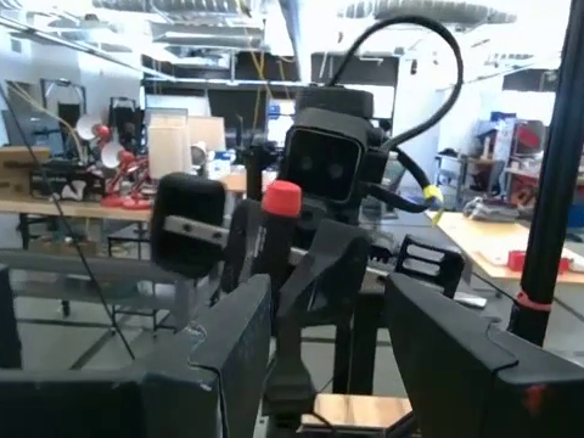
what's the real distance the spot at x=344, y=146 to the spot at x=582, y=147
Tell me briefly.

Roughly 45 cm.

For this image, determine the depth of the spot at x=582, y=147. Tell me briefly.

Roughly 51 cm.

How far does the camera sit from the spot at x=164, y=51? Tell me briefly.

About 513 cm.

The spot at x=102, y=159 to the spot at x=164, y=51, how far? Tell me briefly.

It comes to 376 cm.

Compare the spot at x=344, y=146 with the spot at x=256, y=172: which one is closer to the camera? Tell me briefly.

The closer one is the spot at x=344, y=146.

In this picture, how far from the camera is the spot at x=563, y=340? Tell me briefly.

Around 281 cm.

